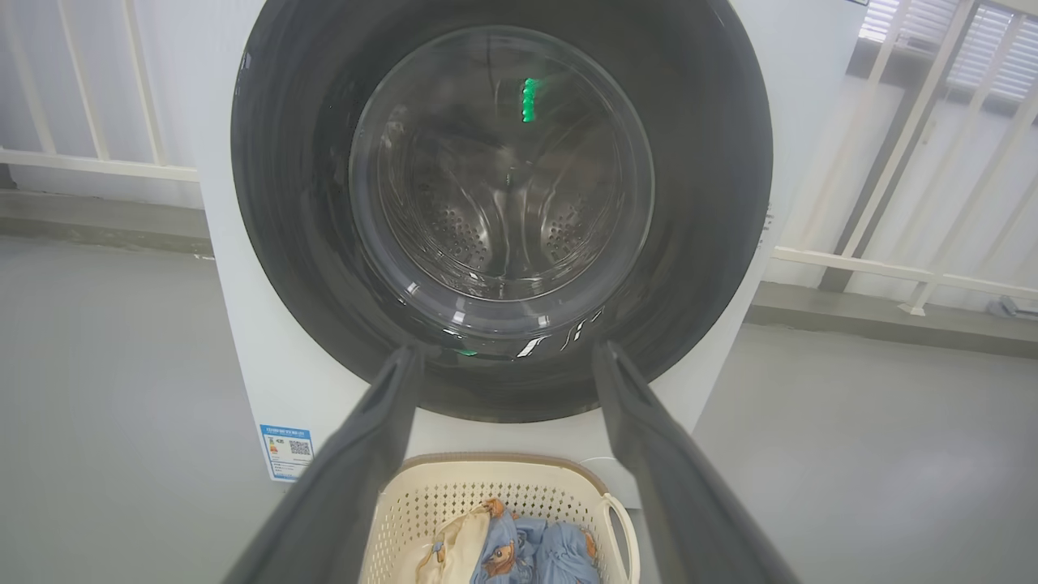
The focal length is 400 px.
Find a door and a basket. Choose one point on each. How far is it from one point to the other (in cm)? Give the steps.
Door: pixel (706, 203), depth ≈ 36.6 cm
Basket: pixel (502, 490), depth ≈ 55.6 cm
Offset in the image plane ≈ 40.1 cm
Depth offset = 55.6 - 36.6 = 19.0 cm
Total distance = √(offset in the image plane² + depth offset²) = √(40.1² + 19.0²) = 44.4 cm
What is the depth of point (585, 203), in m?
0.431
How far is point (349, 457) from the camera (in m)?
0.072
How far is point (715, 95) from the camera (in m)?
0.317
